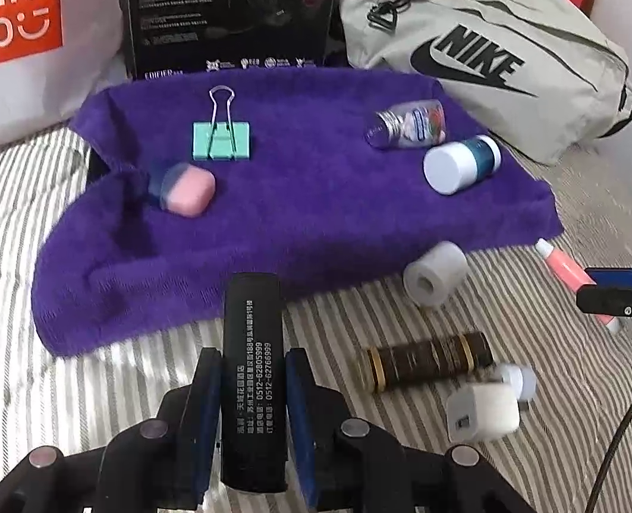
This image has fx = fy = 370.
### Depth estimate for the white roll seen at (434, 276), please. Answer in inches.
7.6

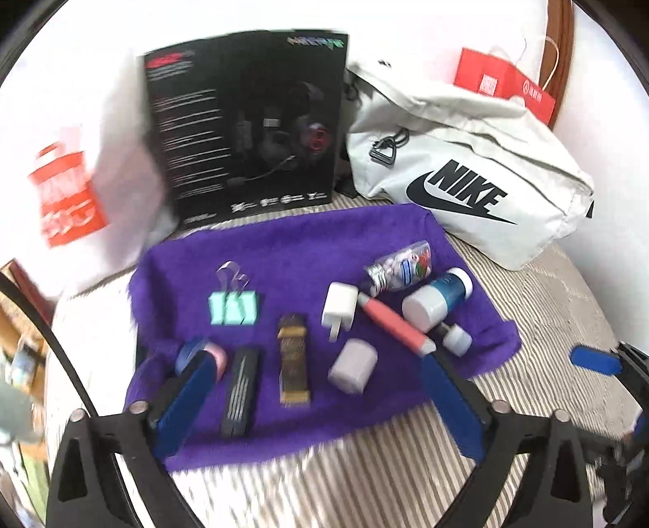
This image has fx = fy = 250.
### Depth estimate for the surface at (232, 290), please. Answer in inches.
9.4

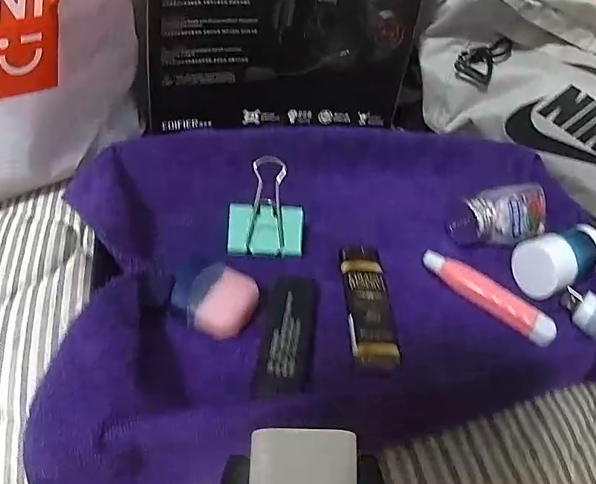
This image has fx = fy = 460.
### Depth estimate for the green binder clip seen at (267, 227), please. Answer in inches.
10.2

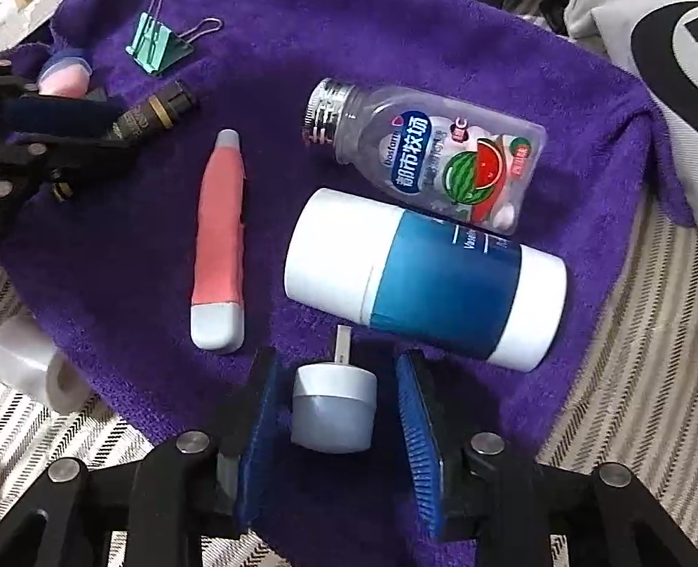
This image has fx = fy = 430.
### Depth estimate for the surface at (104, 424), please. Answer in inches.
5.2

